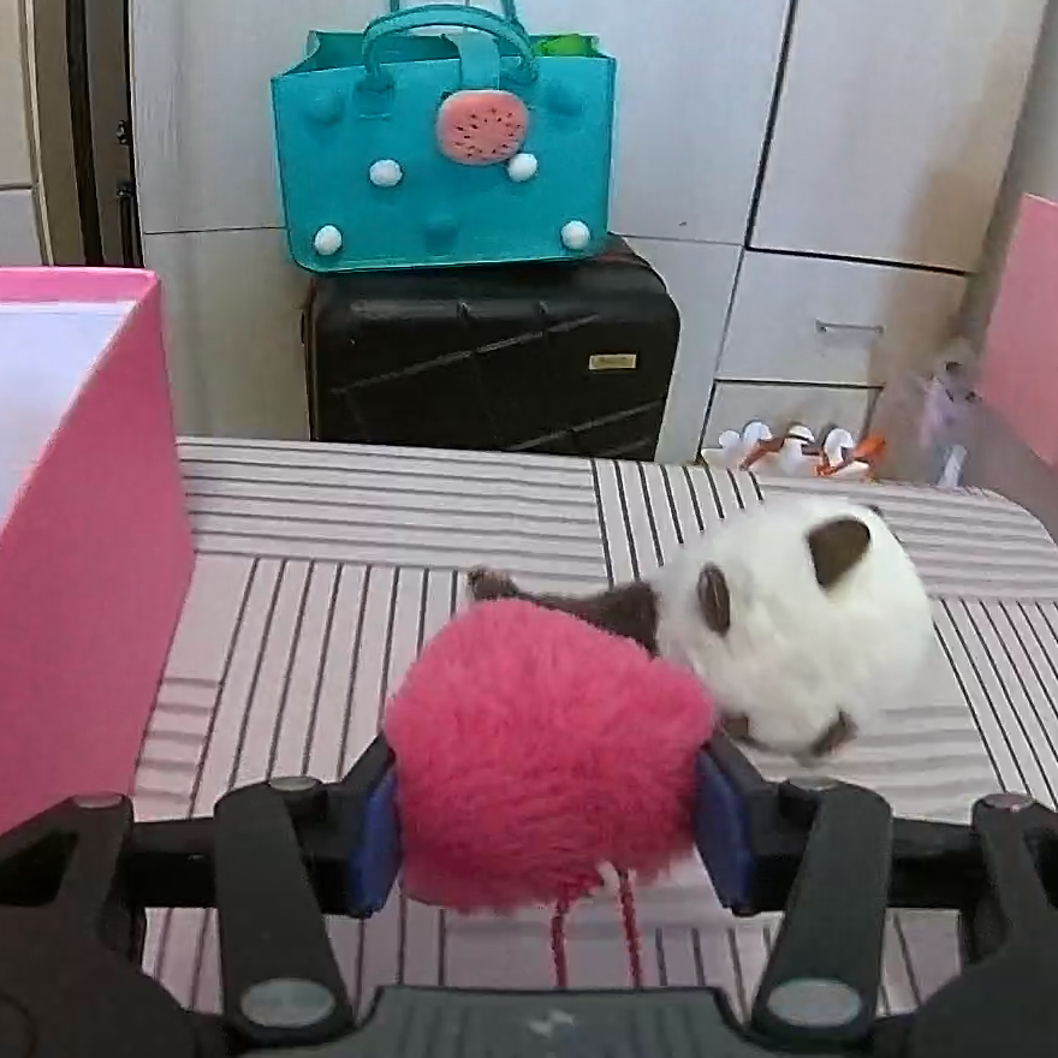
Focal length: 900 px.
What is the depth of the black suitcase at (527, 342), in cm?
85.7
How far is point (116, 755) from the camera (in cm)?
21.5
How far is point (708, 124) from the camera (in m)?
0.924
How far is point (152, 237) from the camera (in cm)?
89.8
